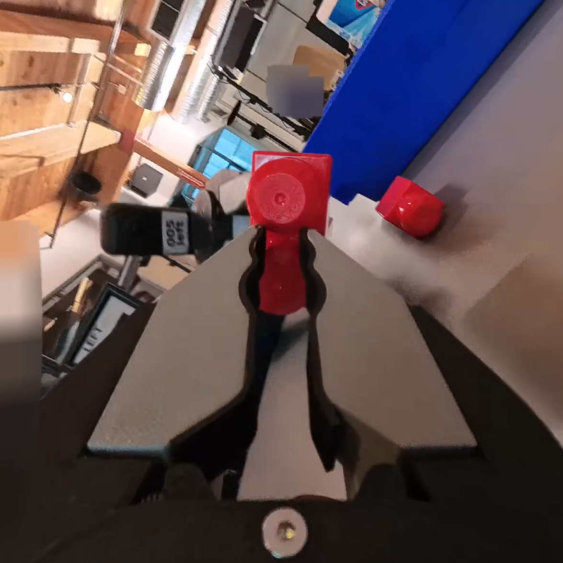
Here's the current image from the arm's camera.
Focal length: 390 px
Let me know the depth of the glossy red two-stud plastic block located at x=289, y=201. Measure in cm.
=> 13.4 cm
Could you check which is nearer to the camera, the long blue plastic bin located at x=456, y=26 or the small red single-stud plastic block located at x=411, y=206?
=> the small red single-stud plastic block
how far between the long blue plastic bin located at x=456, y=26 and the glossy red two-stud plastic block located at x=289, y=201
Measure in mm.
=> 294 mm
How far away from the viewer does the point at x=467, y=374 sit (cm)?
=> 7.7 cm
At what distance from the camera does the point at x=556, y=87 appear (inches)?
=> 8.6 in
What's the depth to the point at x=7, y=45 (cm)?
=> 282.8 cm
